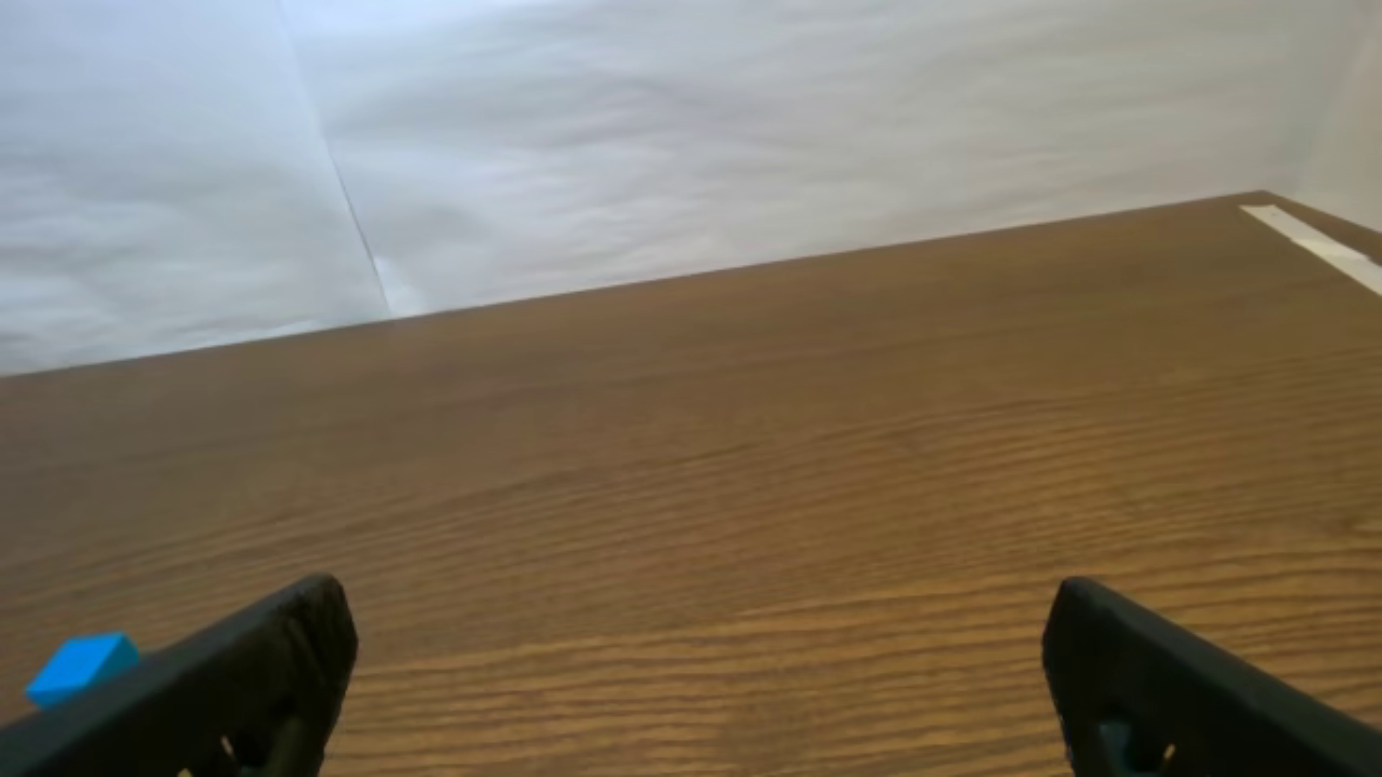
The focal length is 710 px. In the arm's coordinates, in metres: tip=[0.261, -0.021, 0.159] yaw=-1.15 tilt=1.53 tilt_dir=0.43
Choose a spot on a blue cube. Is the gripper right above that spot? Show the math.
Blue cube: at (80, 668)
Going straight down, the gripper lands: below the image
Offset right in the image ≈ -0.284 m
Offset up in the image ≈ 0.125 m
Image right, in the arm's axes = (cos(yaw), sin(yaw)) = (cos(-1.15), sin(-1.15)) = (0.408, -0.913)
Image up, in the arm's axes = (-sin(yaw), cos(yaw)) = (0.913, 0.408)
Move = offset right × image right + offset up × image up = -0.284 × (0.408, -0.913) + 0.125 × (0.913, 0.408) = (-0.002, 0.310) m
New position = tip + move = (0.261, -0.021) + (-0.002, 0.310) = (0.259, 0.289) m
Distance to move = √((-0.002)² + 0.310²) = 0.310 m
Lined up (within 0.02 m)? 0.310 ≥ 0.02, so no
